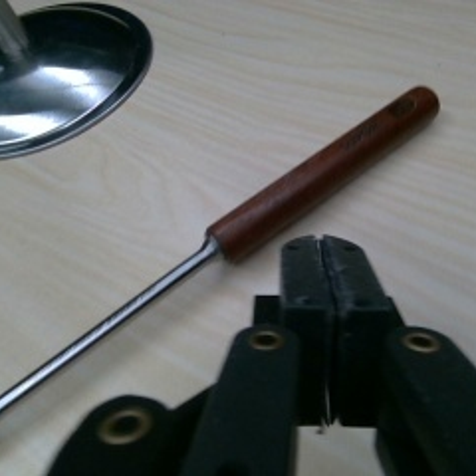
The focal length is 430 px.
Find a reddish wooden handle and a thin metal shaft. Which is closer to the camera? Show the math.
Reddish wooden handle: pixel (294, 193), depth ≈ 17.7 cm
Thin metal shaft: pixel (22, 387), depth ≈ 15.4 cm
Comparison: 15.4 < 17.7
Closer: thin metal shaft
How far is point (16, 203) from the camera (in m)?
0.212
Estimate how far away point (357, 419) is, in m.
0.076
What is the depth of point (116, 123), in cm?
23.6
